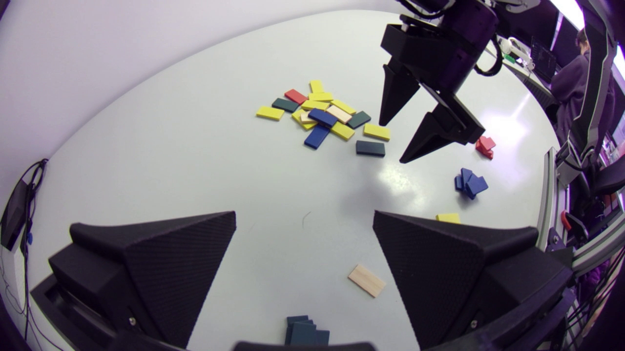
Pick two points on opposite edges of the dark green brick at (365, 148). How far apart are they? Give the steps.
True size ≈ 4.4 cm
Opposite edges: (355, 147), (385, 150)
Apparent size = √((385 − 355)² + (150 − 147)²) = 30 px
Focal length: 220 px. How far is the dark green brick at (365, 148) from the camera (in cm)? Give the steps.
Depth = focal length × true size / apparent size = 220 × 4.4 / 30 = 32.3 cm
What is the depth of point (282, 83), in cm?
41.3
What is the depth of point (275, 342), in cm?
16.8
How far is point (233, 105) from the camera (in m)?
0.378
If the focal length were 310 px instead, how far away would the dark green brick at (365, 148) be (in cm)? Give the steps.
Depth = focal length × true size / apparent size = 310 × 4.4 / 30 = 45.5 cm
